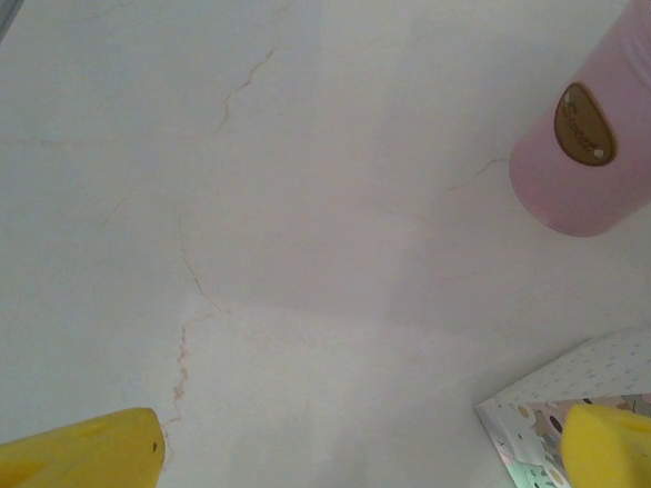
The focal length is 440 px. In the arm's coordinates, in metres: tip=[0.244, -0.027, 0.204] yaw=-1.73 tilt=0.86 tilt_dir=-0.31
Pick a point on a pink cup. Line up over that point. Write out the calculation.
Pink cup: pixel (624, 133)
Going straight down, the gripper lands at: (312, 442)
Gap right in the image ≈ 0.170 m
Gap up in the image ≈ 0.163 m
Image right, in the arm's axes = (cos(yaw), sin(yaw)) = (cos(-1.73), sin(-1.73)) = (-0.159, -0.987)
Image up, in the arm's axes = (-sin(yaw), cos(yaw)) = (0.987, -0.159)
Move = gap right × image right + gap up × image up = 0.170 × (-0.159, -0.987) + 0.163 × (0.987, -0.159) = (0.134, -0.194) m
Target = tip + move = (0.244, -0.027) + (0.134, -0.194) = (0.378, -0.221) m
Length of the move = √(0.134² + (-0.194)²) = 0.236 m
Lined up before moving (within 0.02 m)? 0.236 ≥ 0.02, so no
